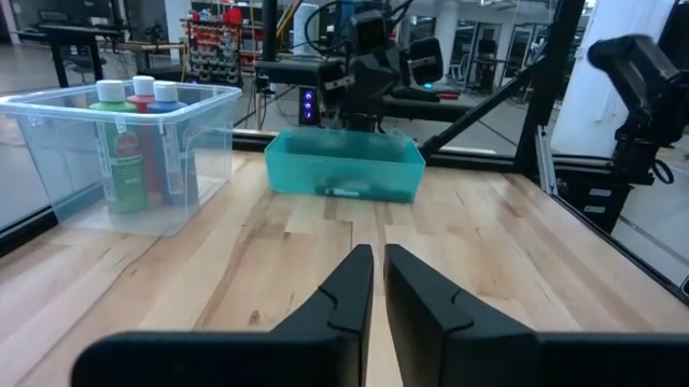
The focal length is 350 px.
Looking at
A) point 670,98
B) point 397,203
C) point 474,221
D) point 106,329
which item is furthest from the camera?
point 670,98

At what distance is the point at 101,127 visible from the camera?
1.128ft

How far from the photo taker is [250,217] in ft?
1.566

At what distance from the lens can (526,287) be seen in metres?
0.382

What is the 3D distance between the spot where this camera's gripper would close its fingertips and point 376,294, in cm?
25.6

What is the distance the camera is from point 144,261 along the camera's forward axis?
1.208 ft

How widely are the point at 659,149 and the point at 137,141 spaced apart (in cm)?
95.8

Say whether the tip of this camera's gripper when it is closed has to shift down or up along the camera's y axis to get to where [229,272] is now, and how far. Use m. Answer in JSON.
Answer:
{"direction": "down", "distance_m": 0.060}

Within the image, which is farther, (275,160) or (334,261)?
(275,160)

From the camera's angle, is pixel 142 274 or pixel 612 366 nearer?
pixel 612 366

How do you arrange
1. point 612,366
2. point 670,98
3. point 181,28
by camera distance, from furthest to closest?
point 181,28 > point 670,98 > point 612,366

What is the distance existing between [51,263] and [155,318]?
0.499ft

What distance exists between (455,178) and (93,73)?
4.894 metres

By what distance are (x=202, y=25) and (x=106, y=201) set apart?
437.9 cm

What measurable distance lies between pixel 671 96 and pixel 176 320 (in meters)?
0.874

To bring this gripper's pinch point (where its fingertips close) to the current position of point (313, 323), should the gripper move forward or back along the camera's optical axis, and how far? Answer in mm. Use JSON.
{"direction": "back", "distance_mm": 50}

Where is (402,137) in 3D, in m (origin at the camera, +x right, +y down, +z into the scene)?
(0.108, -0.118, 0.687)

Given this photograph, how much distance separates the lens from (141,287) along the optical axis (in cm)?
33.1

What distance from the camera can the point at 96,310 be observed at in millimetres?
301

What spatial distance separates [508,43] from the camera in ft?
12.120

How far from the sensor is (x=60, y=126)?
34.4cm

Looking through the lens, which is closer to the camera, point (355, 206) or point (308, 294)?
point (308, 294)

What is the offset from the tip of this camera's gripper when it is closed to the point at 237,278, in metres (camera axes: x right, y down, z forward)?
(-0.123, 0.065, 0.247)

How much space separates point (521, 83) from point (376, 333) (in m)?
0.596

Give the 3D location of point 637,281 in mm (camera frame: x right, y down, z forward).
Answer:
(342, 99, 406)

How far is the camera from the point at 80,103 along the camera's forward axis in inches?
17.63

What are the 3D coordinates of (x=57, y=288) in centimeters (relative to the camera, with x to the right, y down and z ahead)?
(-26.9, 8.5, 32.1)
